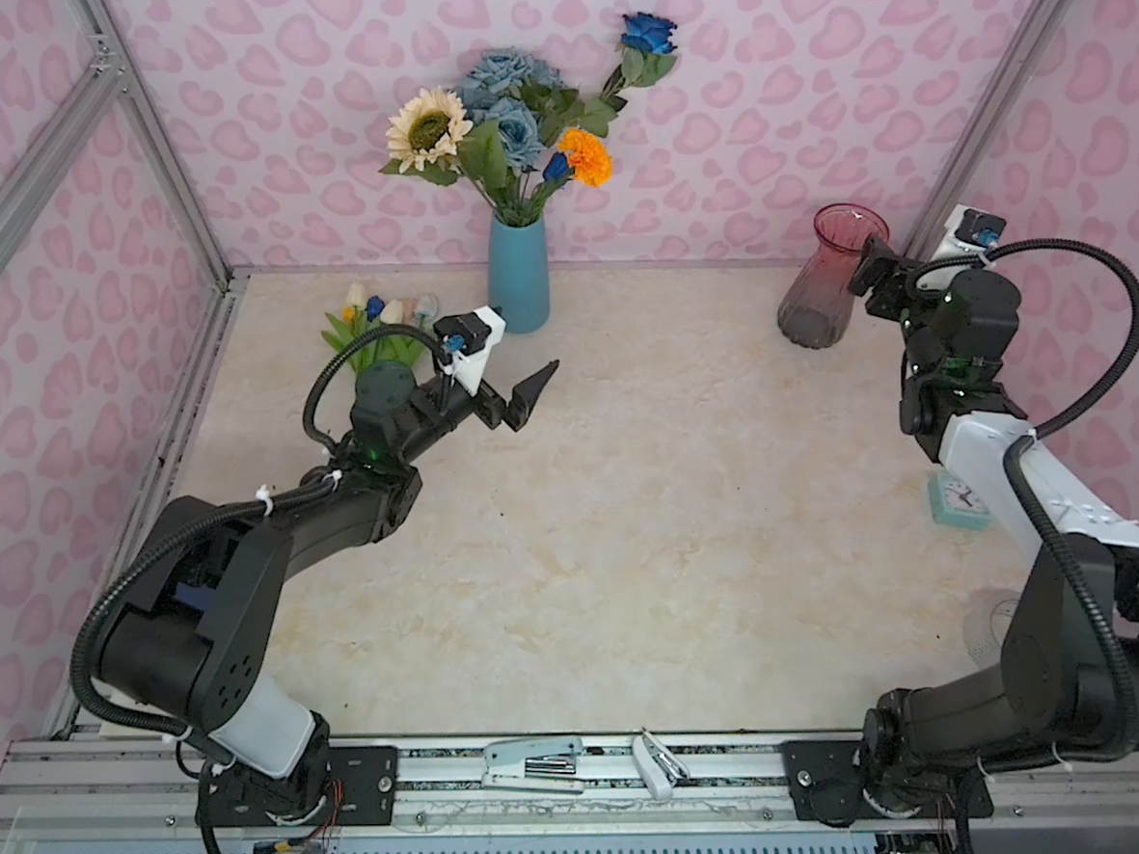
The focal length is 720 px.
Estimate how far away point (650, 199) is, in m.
1.165
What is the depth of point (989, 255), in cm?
69.4
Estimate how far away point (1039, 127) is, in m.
0.967
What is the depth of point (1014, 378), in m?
1.035
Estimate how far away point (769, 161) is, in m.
1.113
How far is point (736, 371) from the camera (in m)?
1.102
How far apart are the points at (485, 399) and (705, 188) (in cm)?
60.0
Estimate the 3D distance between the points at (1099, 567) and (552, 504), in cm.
61.3
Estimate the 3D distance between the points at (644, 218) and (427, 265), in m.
0.380
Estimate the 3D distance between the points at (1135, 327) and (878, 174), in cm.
57.8
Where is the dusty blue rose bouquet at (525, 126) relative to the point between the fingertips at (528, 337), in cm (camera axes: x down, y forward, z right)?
-25.9, 6.5, -0.5
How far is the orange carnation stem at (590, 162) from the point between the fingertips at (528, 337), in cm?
22.8
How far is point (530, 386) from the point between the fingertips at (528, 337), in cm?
8.3
